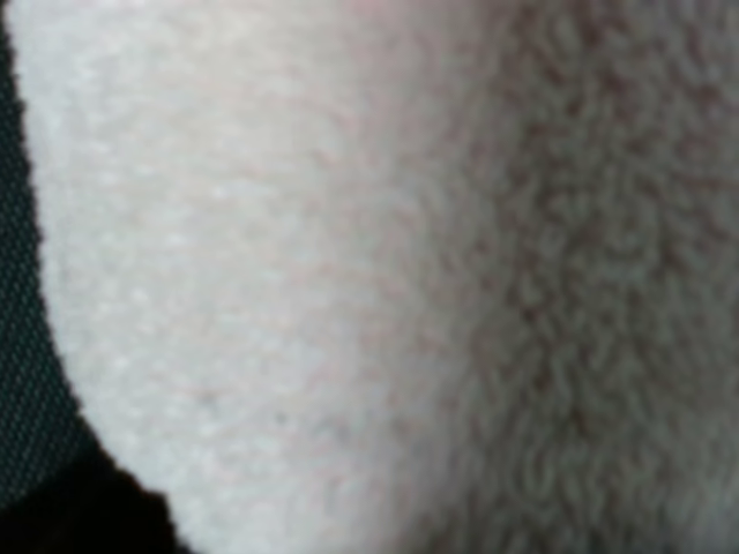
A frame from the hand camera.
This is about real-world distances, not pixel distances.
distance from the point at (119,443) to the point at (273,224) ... 3 centimeters
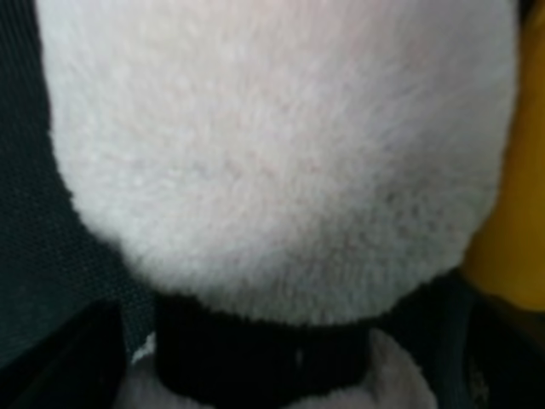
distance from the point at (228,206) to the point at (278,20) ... 3 centimeters
